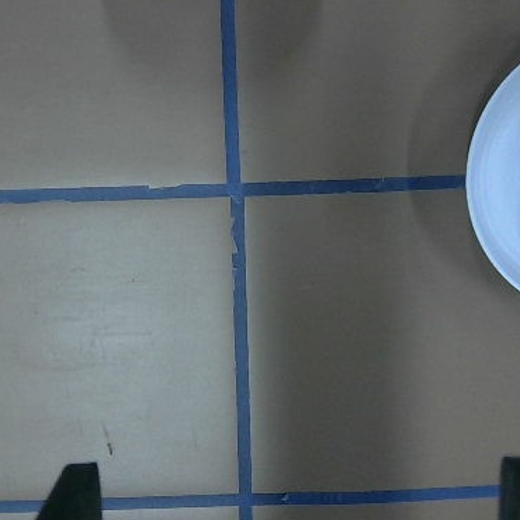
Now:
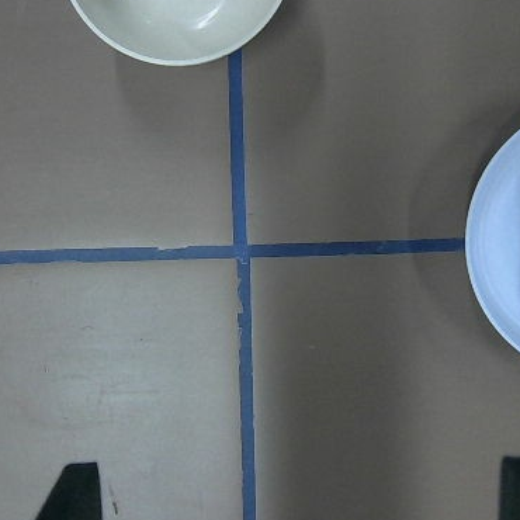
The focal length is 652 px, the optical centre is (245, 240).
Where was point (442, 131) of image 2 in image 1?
[444, 63]
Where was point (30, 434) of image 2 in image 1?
[22, 377]
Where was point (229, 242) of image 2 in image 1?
[222, 180]
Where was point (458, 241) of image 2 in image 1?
[459, 177]
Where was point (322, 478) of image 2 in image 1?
[317, 418]
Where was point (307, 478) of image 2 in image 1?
[302, 418]
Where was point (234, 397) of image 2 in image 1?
[228, 338]
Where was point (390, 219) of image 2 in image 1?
[388, 156]
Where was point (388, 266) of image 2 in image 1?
[386, 204]
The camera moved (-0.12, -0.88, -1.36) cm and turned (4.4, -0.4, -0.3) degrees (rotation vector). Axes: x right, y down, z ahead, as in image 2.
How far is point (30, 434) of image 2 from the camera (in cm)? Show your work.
Same point in image 1: (22, 377)
Lens distortion: small
With the camera's turn undone = (22, 377) rotated by (-4.4, 0.4, 0.3) degrees = (22, 429)
Parallax in x = 22 − 30 = -8 px, too small to triangulate
Estimated depth ≈ 49.6 cm
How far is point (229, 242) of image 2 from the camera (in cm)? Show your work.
Same point in image 1: (222, 180)
Lens distortion: small
With the camera's turn undone = (222, 180) rotated by (-4.4, 0.4, 0.3) degrees = (227, 230)
Parallax in y = 230 − 242 = -12 px
Pixels from centre = 230 − 240 = -10 px
Depth = (focal length × move down − pixels from centre × move ahead) ÷ parallax = (652 × (-0.88) − (-10) × (-1.36)) ÷ (-12) = (-573.76 − 13.6) ÷ (-12) = -587.36 ÷ (-12) = 48.9 cm
